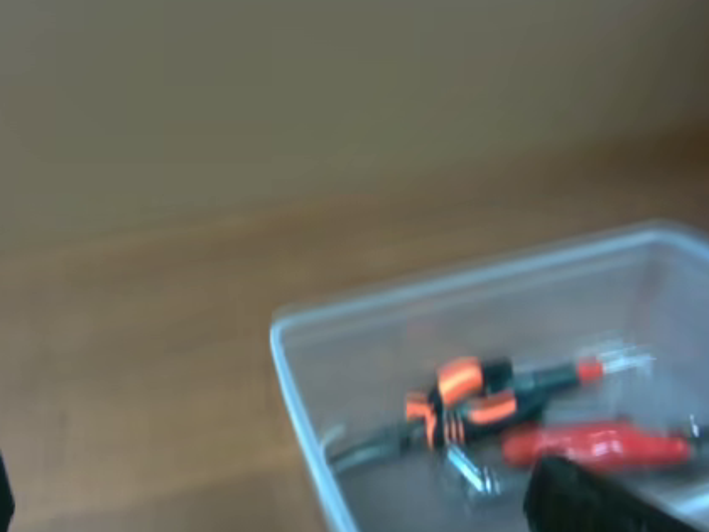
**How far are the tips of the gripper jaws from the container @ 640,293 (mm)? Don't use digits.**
Four hundred thirty millimetres.

